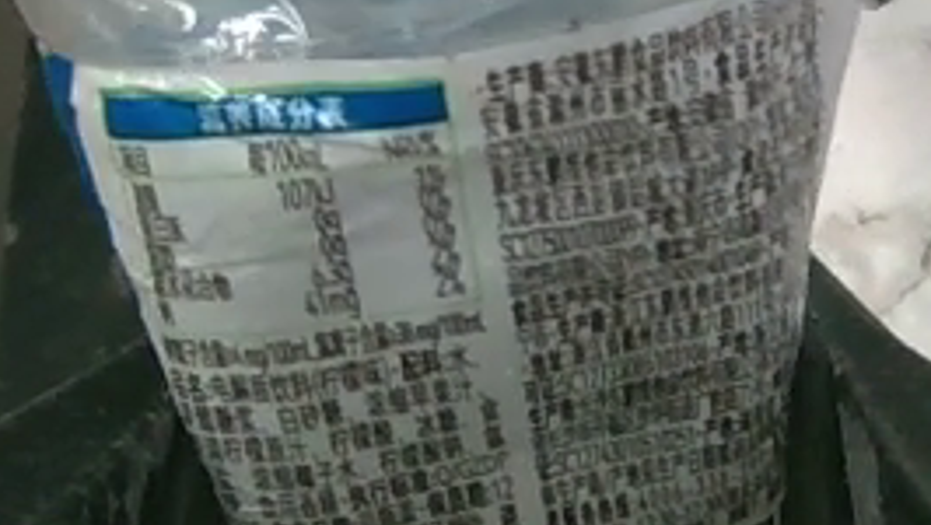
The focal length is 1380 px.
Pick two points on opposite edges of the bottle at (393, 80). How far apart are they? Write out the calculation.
True size: about 4.9 cm
Endpoints: (50, 80), (834, 80)
Size in the image = 834 - 50 = 784 px
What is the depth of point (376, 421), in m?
0.088
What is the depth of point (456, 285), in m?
0.083
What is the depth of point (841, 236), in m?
0.350
